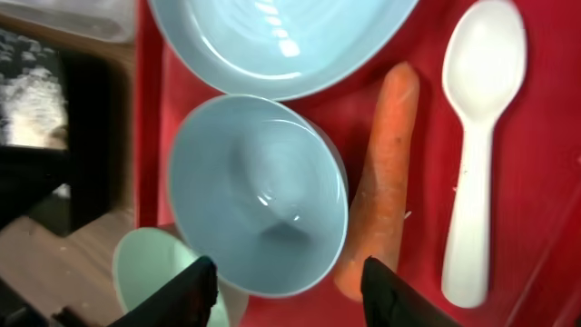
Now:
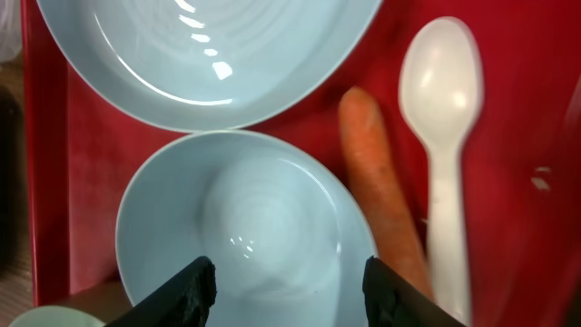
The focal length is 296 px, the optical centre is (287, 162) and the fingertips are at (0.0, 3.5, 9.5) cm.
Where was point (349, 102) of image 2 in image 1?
[393, 75]
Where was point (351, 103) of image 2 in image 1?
[395, 76]
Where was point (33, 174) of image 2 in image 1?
[138, 129]
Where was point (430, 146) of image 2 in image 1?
[465, 120]
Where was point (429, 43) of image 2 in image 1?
[475, 20]
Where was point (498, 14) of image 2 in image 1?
out of view
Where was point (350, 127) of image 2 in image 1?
[387, 98]
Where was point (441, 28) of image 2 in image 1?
[488, 6]
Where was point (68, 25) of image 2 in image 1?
[169, 11]
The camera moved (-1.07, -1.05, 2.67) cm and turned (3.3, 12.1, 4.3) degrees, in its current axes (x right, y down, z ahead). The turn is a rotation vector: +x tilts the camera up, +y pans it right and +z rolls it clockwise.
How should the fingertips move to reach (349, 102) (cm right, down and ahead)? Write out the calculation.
Same point in image 1: (393, 75)
Lens distortion: small
With the camera's turn undone = (393, 75) rotated by (-3.3, -12.1, -4.3) degrees = (320, 92)
Disparity in x = 320 − 349 = -29 px
Pixels from centre = 320 − 287 = 33 px
Depth = (focal length × move right − pixels from centre × move ahead) / disparity = (296 × (-1.07) − 33 × 2.67) / (-29) = (-316.72 − 88.11) / (-29) = -404.83 / (-29) = 14.0 cm
Right of the camera = (x − centre x) × depth / focal length = (349 − 287) × 14.0 / 296 = 2.9 cm
Down from the camera = (y − centre y) × depth / focal length = (102 − 162) × 14.0 / 296 = -2.8 cm
Offset = (right, down, depth) − fingertips = (2.9, -2.8, 14.0) − (0.0, 3.5, 9.5) = (2.9, -6.3, 4.5) cm
Between the fingers? no
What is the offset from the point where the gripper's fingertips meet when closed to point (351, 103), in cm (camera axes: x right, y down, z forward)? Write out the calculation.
Same point in image 1: (395, 76)
Lens distortion: small
With the camera's turn undone = (395, 76) rotated by (-3.3, -12.1, -4.3) degrees = (322, 93)
Disparity in x = 322 − 351 = -29 px
Pixels from centre = 322 − 287 = 35 px
Depth = (focal length × move right − pixels from centre × move ahead) / disparity = (296 × (-1.07) − 35 × 2.67) / (-29) = (-316.72 − 93.45) / (-29) = -410.17 / (-29) = 14.1 cm
Right of the camera = (x − centre x) × depth / focal length = (351 − 287) × 14.1 / 296 = 3.0 cm
Down from the camera = (y − centre y) × depth / focal length = (103 − 162) × 14.1 / 296 = -2.8 cm
Offset = (right, down, depth) − fingertips = (3.0, -2.8, 14.1) − (0.0, 3.5, 9.5) = (3.0, -6.3, 4.6) cm
Between the fingers? no
